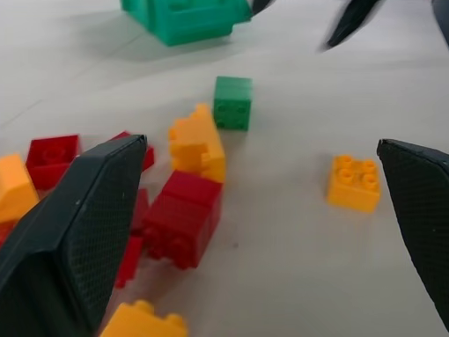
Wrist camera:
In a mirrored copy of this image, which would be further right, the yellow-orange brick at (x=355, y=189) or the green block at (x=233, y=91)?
the green block
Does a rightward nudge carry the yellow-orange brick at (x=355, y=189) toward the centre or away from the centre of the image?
away from the centre
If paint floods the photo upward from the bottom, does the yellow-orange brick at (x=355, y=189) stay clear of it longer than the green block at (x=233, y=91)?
no
